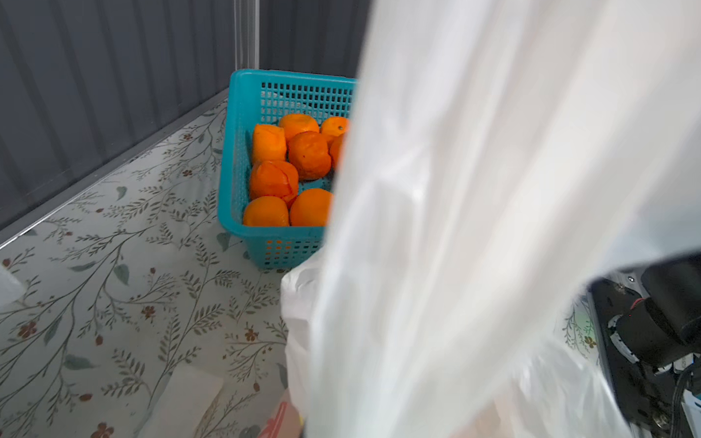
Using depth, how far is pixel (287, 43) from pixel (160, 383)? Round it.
62 cm
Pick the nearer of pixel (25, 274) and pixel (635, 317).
Pixel (25, 274)
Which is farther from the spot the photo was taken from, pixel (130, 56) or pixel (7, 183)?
Pixel (130, 56)
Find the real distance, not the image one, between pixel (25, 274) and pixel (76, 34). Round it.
28 cm
